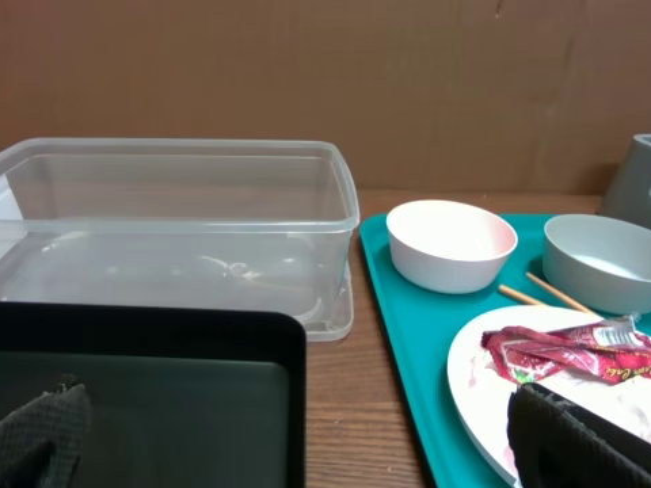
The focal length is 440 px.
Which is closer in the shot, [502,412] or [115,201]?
[502,412]

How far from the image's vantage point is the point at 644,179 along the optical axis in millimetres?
522

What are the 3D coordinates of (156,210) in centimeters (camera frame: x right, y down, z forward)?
(-18.5, -3.6, 47.2)

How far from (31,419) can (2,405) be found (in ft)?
0.876

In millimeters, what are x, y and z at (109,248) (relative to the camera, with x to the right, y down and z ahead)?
(-151, 3, 297)

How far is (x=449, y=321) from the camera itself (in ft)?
1.236

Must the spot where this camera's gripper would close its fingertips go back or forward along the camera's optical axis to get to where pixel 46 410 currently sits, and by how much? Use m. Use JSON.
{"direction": "back", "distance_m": 0.018}

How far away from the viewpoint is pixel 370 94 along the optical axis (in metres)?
0.561

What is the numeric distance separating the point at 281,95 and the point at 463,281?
1.078 ft

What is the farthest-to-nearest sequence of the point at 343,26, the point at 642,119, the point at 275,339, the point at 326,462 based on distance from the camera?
the point at 642,119
the point at 343,26
the point at 275,339
the point at 326,462

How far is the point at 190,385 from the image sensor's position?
0.300 m

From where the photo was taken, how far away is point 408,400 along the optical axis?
288mm

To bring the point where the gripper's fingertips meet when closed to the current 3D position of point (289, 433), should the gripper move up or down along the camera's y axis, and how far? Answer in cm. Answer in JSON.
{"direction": "down", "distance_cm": 8.4}

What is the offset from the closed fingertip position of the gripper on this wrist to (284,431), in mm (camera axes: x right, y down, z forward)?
(-20, 84, 180)

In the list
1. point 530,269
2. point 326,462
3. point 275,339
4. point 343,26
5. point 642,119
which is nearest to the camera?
point 326,462

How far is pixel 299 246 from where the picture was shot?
306 millimetres

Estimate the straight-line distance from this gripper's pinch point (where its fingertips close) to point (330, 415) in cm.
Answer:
21.1

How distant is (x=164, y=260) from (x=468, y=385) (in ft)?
0.728

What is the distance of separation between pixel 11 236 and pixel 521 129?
1.909 feet

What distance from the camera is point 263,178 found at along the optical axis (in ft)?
1.504

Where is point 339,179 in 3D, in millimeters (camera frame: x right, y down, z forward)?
(11, -55, 378)

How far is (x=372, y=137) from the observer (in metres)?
0.590

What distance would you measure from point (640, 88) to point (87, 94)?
2.330ft

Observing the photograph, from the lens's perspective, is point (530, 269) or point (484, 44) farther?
point (484, 44)

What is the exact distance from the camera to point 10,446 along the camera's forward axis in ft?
0.219

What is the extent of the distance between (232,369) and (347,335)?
9.7 cm

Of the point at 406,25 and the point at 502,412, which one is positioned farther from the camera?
the point at 406,25
